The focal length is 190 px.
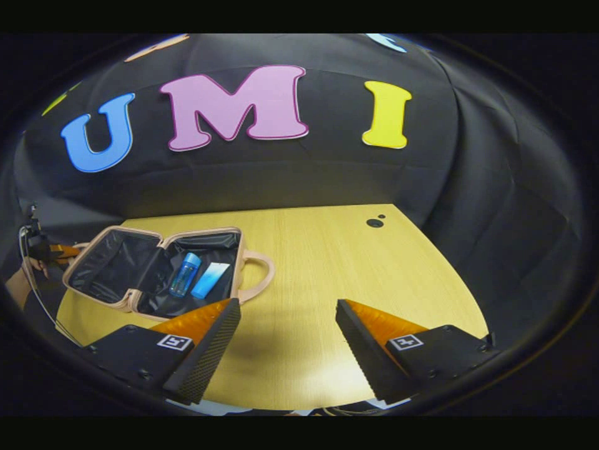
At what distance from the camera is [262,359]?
0.748 feet

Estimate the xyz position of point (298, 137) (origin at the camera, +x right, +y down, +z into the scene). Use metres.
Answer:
(0.003, -0.262, 0.443)

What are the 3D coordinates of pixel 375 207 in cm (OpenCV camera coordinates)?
(28.0, -7.6, 65.2)

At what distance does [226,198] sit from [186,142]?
25.1cm

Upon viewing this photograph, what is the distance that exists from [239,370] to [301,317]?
0.166 meters

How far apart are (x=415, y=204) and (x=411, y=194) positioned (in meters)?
0.073

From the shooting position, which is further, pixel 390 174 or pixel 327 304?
pixel 390 174

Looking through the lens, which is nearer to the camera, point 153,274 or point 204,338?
point 204,338

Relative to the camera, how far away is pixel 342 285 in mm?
376

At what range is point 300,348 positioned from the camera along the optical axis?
0.250 m

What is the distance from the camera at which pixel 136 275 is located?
0.941 ft

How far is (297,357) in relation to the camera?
9.18 inches

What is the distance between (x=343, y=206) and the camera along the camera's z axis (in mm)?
650

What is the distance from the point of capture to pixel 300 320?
30.1 cm

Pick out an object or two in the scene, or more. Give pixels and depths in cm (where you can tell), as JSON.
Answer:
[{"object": "beige suitcase", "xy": [111, 265]}, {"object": "light blue tube", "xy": [210, 279], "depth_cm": 37.4}, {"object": "blue bottle", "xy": [185, 274], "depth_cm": 36.6}, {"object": "cable", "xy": [33, 287]}, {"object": "wooden table", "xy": [320, 262], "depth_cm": 43.5}]

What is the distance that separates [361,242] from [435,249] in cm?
26.1

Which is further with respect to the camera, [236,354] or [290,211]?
[290,211]

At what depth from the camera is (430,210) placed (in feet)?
2.351
